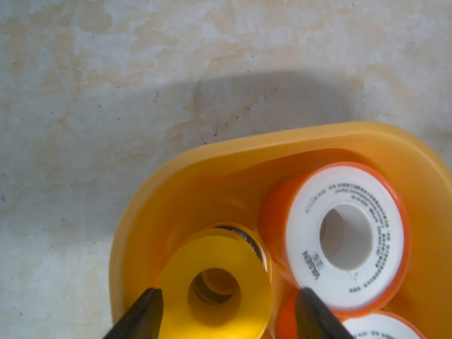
Does the ray from the fingers go within 5 centimeters of the white-and-orange spool at pixel (358, 249)? Answer: no
